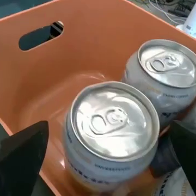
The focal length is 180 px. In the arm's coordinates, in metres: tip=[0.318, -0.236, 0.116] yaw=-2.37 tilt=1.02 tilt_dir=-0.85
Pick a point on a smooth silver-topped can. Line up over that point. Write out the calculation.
Smooth silver-topped can: at (111, 128)
Spot straight below the gripper: (109, 128)
Error right in the image ≈ -0.001 m
Error up in the image ≈ -0.004 m
Image right, in the arm's axes = (cos(yaw), sin(yaw)) = (cos(-2.37), sin(-2.37)) = (-0.717, -0.697)
Image up, in the arm's axes = (-sin(yaw), cos(yaw)) = (0.697, -0.717)
Move = error right × image right + error up × image up = -0.001 × (-0.717, -0.697) + (-0.004) × (0.697, -0.717) = (-0.002, 0.004) m
Goal = tip + move = (0.318, -0.236) + (-0.002, 0.004) = (0.316, -0.232) m
Length of the move = √((-0.002)² + 0.004²) = 0.004 m
Lined up before moving (within 0.02 m)? 0.004 < 0.02, so yes
